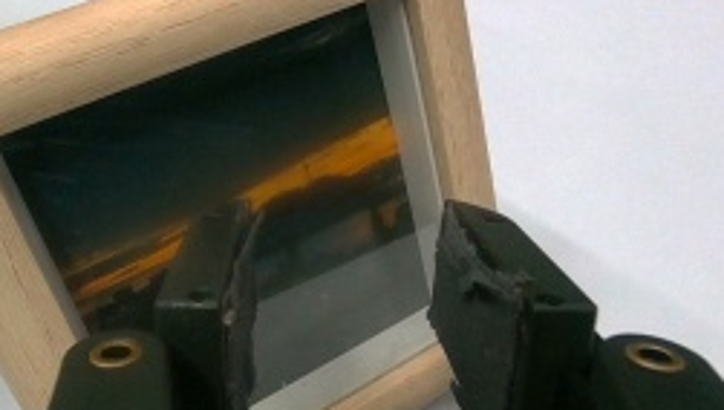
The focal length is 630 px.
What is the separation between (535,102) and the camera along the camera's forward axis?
11.31 inches

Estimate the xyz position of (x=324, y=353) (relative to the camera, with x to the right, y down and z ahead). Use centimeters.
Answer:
(-1.0, 3.8, 15.8)

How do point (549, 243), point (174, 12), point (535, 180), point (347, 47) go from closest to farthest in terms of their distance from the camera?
point (174, 12) → point (347, 47) → point (549, 243) → point (535, 180)

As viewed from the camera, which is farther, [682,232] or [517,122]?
[517,122]

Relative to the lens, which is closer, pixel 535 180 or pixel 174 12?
pixel 174 12

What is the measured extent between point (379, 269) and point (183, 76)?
0.228 ft

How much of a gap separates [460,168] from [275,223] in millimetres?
49

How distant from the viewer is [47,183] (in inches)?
4.41

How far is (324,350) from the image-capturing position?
0.157 m

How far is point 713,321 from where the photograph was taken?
0.204 metres

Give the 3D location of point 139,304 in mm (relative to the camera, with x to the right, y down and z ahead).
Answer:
(-44, 20, 119)

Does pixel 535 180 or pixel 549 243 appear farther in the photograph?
pixel 535 180

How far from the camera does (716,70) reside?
0.996 feet

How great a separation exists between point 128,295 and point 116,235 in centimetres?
1.4

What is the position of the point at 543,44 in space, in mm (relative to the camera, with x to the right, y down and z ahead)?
(88, -78, 323)

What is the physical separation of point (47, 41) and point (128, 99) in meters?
0.019

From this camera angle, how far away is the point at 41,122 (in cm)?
11.0

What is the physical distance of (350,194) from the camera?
15.0 cm

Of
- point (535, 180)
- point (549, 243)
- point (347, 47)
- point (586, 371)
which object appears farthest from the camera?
point (535, 180)

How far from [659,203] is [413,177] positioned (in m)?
0.126

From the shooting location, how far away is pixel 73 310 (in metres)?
0.107

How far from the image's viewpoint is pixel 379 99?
0.480 feet

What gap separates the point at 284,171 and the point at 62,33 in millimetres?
54
